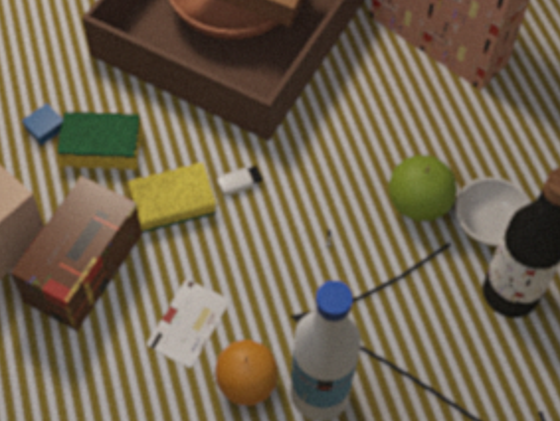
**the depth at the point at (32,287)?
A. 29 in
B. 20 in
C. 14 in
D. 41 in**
D. 41 in

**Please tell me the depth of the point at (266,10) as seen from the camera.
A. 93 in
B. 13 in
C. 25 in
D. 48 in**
D. 48 in

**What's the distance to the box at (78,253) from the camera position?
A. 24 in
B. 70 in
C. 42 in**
C. 42 in

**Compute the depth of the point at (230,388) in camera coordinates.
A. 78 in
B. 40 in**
B. 40 in

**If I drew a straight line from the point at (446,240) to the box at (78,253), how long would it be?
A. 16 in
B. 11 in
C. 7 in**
A. 16 in

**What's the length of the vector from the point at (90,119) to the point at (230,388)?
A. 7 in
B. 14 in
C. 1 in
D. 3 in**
B. 14 in

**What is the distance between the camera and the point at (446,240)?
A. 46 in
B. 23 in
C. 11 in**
A. 46 in

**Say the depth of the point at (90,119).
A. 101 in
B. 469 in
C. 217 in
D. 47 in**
D. 47 in

